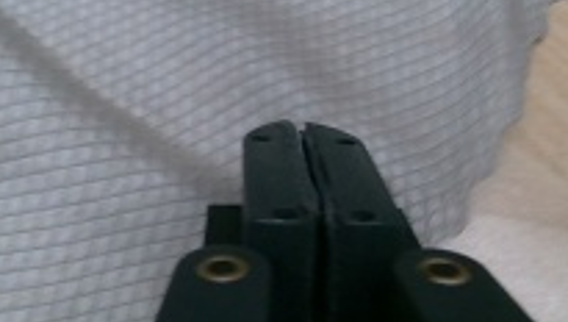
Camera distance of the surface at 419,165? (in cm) 10.2 centimeters
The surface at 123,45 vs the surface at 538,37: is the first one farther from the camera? no
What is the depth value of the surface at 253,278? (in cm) 6.8 centimeters
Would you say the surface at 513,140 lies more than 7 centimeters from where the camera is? yes
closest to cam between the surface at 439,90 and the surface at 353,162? the surface at 353,162
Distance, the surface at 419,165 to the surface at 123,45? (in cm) 5.6 centimeters
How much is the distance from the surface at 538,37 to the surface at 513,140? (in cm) 2.6 centimeters
